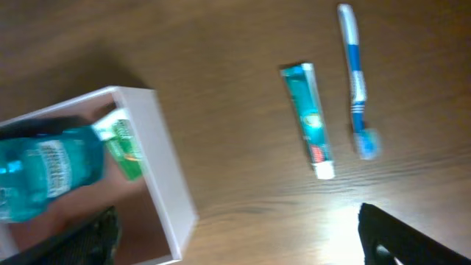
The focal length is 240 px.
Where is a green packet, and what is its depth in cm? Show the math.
Location: (112, 126)
Edges: (106, 115), (141, 167)
Apparent span = √((141 − 106)² + (167 − 115)²) = 63 px
Real span ≈ 7.8 cm
Distance from the camera = focal length × real span / apparent span = 240 × 7.8 / 63 = 29.7 cm
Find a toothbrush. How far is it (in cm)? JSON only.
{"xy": [365, 135], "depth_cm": 29.8}
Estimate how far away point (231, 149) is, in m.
0.32
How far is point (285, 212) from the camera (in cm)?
33.1
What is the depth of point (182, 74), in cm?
31.5
